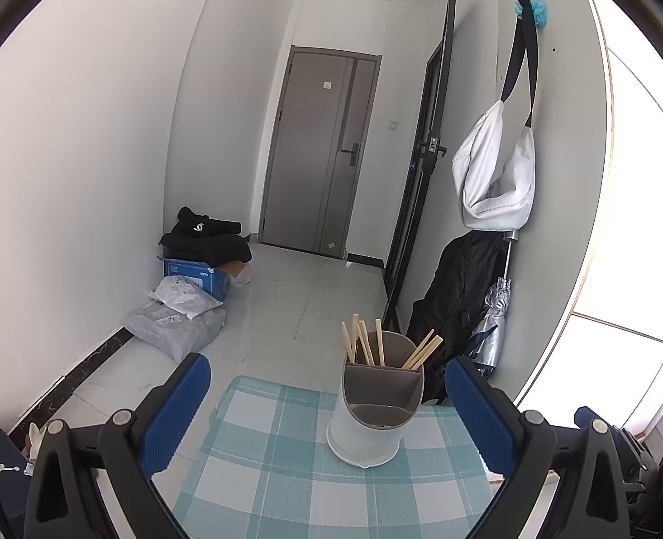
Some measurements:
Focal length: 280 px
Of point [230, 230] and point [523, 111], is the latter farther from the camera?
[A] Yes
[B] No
B
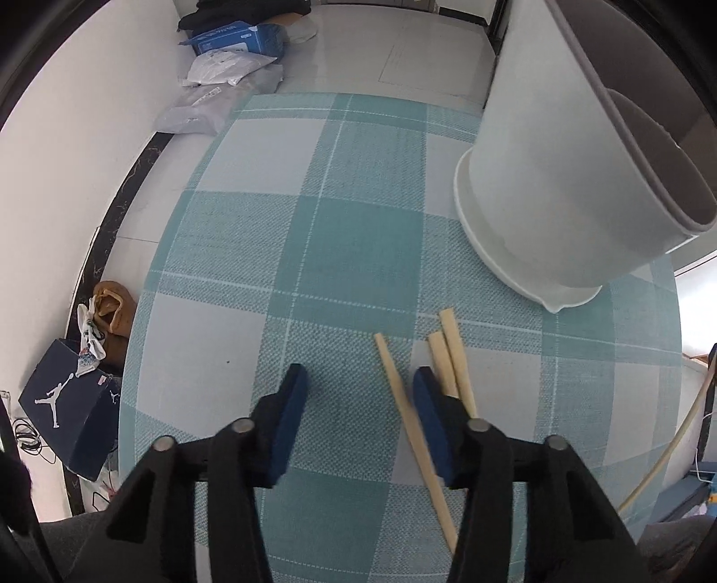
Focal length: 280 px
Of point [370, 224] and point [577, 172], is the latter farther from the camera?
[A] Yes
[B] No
B
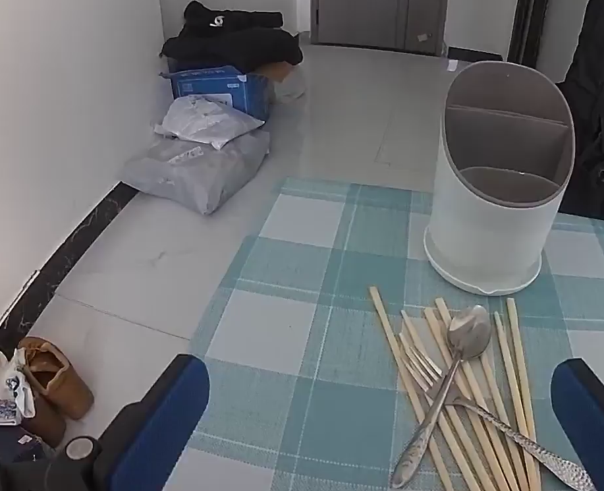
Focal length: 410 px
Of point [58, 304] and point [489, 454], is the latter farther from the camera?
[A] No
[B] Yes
A
